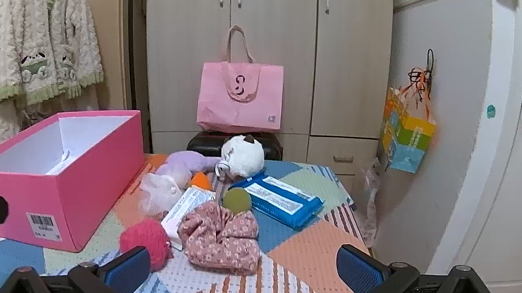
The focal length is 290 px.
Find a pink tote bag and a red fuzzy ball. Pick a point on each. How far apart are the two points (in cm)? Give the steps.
Pink tote bag: at (239, 94), depth ≈ 105.3 cm
Red fuzzy ball: at (148, 233), depth ≈ 31.4 cm
Difference across the image ≈ 40.0 cm
Depth difference = 105.3 - 31.4 = 73.9 cm
Distance = √(difference across the image² + depth difference²) = √(40.0² + 73.9²) = 84.0 cm
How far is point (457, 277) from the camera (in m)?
0.068
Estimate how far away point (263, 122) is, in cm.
105.2
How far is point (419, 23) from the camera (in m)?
0.820
